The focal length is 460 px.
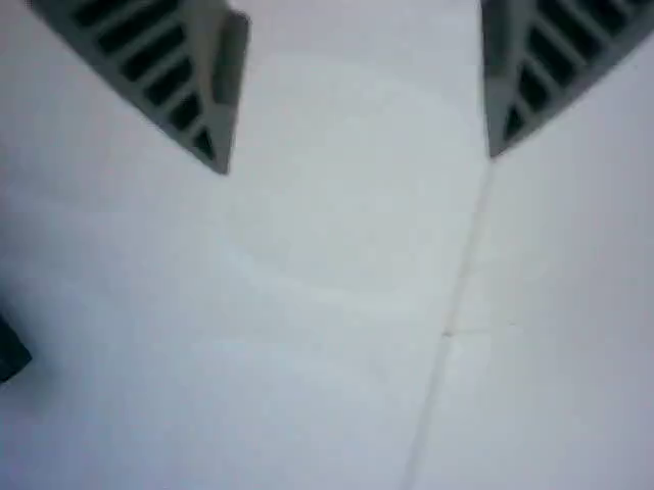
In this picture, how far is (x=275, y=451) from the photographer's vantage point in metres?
0.21

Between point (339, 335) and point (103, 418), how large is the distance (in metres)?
0.11

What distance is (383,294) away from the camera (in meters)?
0.23

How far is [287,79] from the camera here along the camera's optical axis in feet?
0.76

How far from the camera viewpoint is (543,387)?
0.23 metres

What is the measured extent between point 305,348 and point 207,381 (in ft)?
0.15

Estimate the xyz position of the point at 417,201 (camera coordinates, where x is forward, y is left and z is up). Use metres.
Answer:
(0.233, -0.051, 0.019)

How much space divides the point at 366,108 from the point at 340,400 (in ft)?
0.47

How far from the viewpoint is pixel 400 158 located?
0.23 m

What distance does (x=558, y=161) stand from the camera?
24.2 centimetres

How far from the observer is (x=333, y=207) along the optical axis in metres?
0.23

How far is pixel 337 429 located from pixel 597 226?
16.7 centimetres

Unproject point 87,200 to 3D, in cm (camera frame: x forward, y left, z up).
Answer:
(21.5, 10.5, 1.8)

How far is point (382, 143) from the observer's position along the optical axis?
0.23 m

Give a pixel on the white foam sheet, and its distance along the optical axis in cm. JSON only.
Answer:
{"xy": [308, 338], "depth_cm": 22.0}
